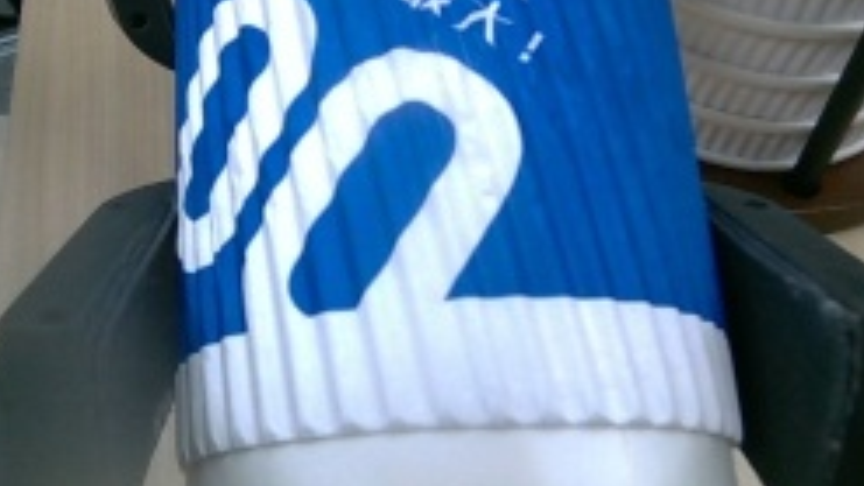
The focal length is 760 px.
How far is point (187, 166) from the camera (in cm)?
7.5
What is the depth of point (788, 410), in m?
0.07
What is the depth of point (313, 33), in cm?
6.7
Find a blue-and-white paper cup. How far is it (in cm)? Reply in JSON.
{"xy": [456, 368], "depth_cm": 5.8}
